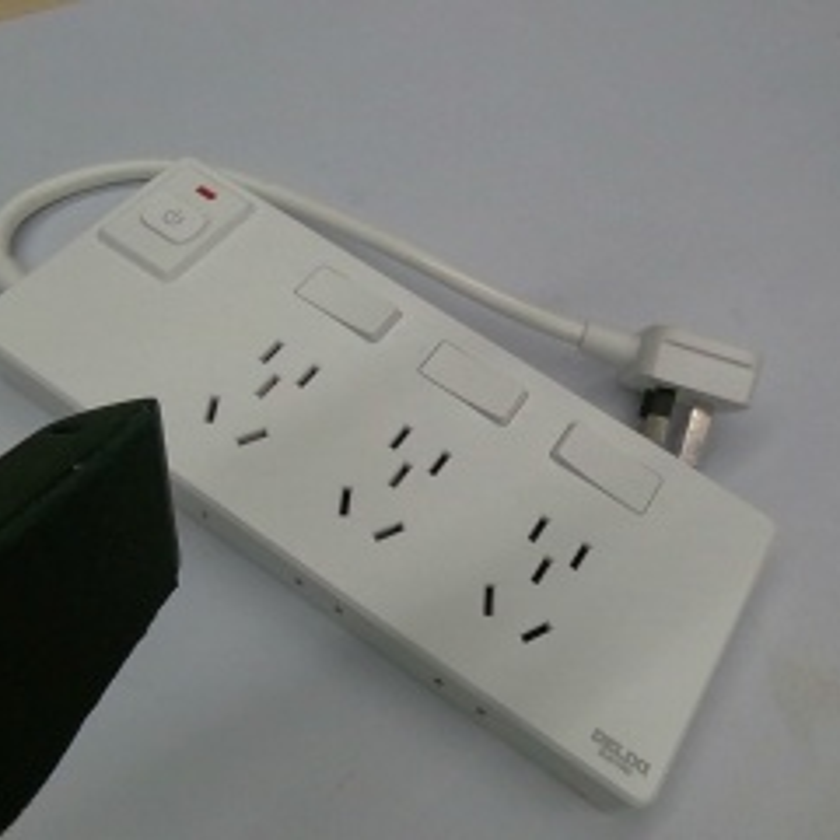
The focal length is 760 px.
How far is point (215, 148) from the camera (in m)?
0.274
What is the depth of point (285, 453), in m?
0.199
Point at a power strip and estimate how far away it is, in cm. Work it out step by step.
Position in the image: (477, 519)
Edges: (77, 239), (709, 680)
Apparent size = √((709 - 77)² + (680 - 239)²) = 771 px
Physical size ≈ 21.2 cm
Distance = focal length × physical size / apparent size = 760 × 21.2 / 771 = 20.9 cm
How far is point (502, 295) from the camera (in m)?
0.234
